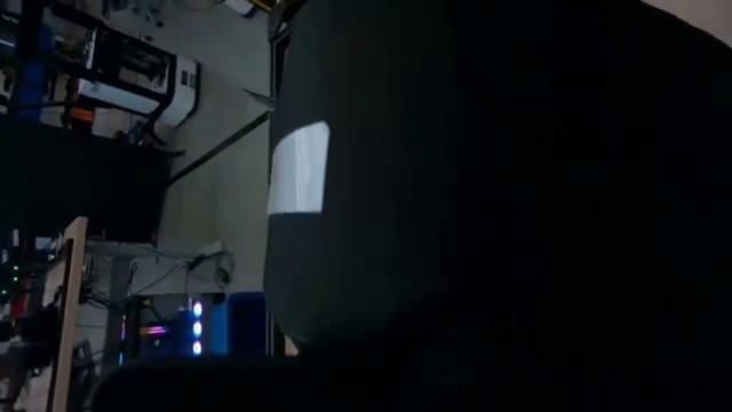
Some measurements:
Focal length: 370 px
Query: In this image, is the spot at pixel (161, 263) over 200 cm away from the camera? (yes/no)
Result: Yes.
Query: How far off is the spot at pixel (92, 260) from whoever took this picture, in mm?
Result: The depth is 2468 mm.
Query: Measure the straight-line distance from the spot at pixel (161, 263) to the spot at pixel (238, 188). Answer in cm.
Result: About 89.4 cm, straight-line.
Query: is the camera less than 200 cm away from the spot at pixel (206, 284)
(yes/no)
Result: No.
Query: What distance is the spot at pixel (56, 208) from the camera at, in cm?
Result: I'd estimate 288.4 cm.
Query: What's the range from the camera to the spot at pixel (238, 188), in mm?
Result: Estimated at 2718 mm.
